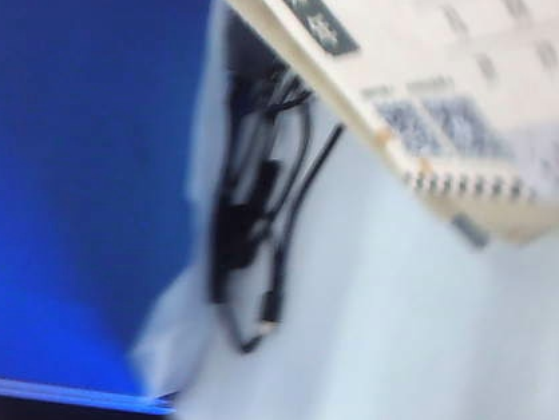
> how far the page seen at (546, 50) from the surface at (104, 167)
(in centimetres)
41.9
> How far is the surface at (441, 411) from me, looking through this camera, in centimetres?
19.0
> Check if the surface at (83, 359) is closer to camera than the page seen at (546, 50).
no
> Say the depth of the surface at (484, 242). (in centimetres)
19.2
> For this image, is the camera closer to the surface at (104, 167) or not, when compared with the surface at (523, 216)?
no
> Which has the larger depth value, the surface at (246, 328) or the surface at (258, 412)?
surface at (246, 328)
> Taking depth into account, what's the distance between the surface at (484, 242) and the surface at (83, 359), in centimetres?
36.3
